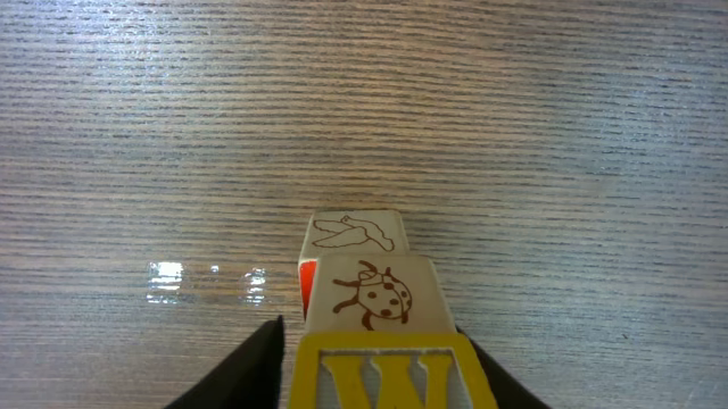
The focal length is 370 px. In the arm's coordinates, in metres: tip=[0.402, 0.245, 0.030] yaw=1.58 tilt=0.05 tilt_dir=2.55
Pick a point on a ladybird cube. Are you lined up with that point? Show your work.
Ladybird cube: pixel (378, 293)
Where the gripper would land: (357, 259)
Error right in the picture: about 0.003 m
Error up in the picture: about 0.022 m (measured in the arm's xy plane; from this camera angle, the point appears below the landing spot)
Picture right, in the arm's axes = (cos(yaw), sin(yaw)) = (cos(1.58), sin(1.58)) = (-0.009, 1.000)
Picture up, in the arm's axes = (-sin(yaw), cos(yaw)) = (-1.000, -0.009)
Move = error right * picture right + error up * picture up = 0.003 * (-0.009, 1.000) + 0.022 * (-1.000, -0.009) = (-0.022, 0.003) m
Target = tip + move = (0.402, 0.245) + (-0.022, 0.003) = (0.380, 0.248) m
Distance to move = sqrt((-0.022)^2 + 0.003^2) = 0.022 m
Lined up (within 0.02 m)? 0.022 >= 0.02, so no
